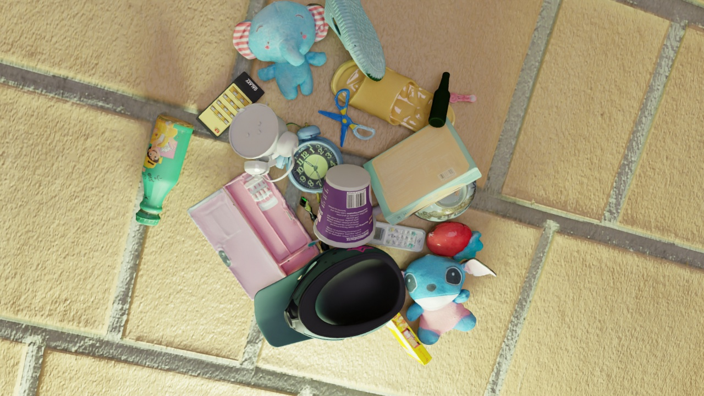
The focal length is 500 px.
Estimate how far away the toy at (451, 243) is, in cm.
106.5
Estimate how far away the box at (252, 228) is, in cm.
102.2
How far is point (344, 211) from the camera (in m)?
0.90
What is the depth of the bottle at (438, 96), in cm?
97.4
